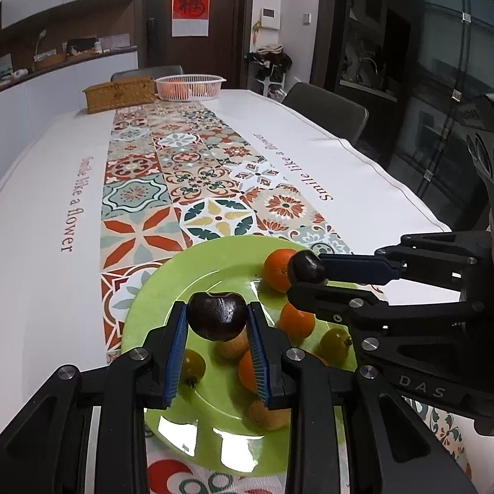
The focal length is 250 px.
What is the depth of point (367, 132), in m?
1.924
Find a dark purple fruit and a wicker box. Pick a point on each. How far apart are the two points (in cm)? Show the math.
Dark purple fruit: pixel (216, 316), depth ≈ 11.1 cm
Wicker box: pixel (134, 90), depth ≈ 70.9 cm
Offset across the image ≈ 65.2 cm
Depth offset = 70.9 − 11.1 = 59.8 cm
Straight-line distance = √(offset across the image² + depth offset²) = √(65.2² + 59.8²) = 88.5 cm
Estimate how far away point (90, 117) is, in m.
0.683
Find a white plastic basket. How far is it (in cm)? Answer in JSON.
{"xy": [189, 87], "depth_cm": 71.7}
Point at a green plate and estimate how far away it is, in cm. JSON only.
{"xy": [207, 424], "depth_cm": 13.8}
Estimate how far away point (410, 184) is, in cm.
106.9
